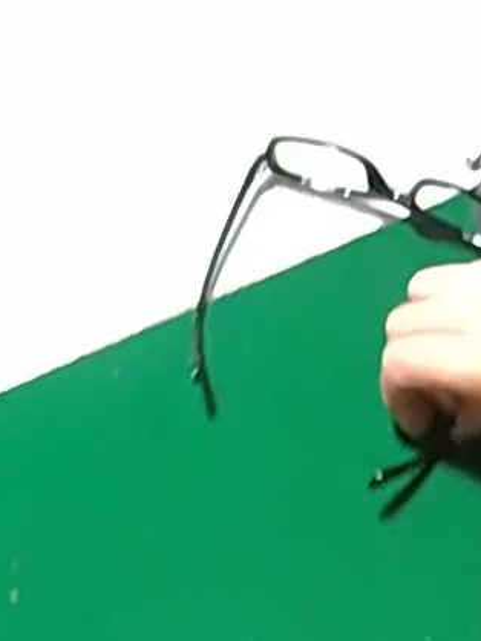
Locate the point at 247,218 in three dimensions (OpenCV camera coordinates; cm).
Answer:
(0.3, -5.0, 47.4)

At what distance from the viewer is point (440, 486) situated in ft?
1.233

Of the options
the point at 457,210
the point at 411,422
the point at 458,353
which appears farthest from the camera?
the point at 457,210

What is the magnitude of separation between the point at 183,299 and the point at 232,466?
8.8cm

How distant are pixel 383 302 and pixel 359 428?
66 millimetres

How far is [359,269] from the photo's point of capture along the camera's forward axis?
17.67 inches

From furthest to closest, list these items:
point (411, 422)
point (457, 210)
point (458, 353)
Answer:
point (457, 210)
point (411, 422)
point (458, 353)

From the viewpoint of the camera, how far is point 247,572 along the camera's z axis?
0.354 m

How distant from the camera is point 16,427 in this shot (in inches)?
15.60

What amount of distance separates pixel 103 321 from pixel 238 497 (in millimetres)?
111

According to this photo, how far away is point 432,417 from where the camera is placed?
383 mm

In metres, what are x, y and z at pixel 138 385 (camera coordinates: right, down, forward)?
(-0.041, 0.026, 0.406)

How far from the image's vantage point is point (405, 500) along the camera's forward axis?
37.2cm

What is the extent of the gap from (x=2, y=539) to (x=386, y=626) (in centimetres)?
14.1

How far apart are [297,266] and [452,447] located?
0.385 feet

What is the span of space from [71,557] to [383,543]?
11.3cm

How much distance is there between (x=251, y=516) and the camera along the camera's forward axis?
369mm

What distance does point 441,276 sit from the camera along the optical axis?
37.8 cm

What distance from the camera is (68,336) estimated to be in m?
0.435

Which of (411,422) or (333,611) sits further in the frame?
(411,422)

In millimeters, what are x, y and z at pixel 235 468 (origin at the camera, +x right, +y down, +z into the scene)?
(-2, 57, 383)

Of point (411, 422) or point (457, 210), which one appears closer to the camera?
point (411, 422)

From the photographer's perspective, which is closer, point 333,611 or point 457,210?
point 333,611
